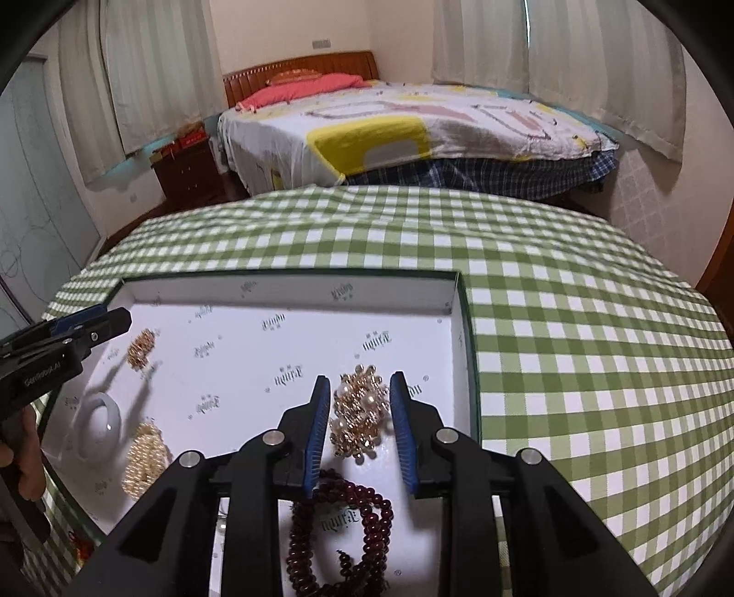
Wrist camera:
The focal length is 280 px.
### Tell me the distance from the viewpoint to the point at (571, 216). (in m) Answer in JSON.
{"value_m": 0.307}

### In three-dimensional space, how far apart are the point at (571, 216) and the point at (149, 188)? (in m) Answer in JSON.
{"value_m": 2.642}

### Is the point at (181, 183) further away from the camera than the point at (183, 377)? Answer in JSON.
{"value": true}

### Compute the norm of the vector from the point at (454, 399) to the point at (181, 183). (in m) Answer in JSON.
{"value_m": 2.205}

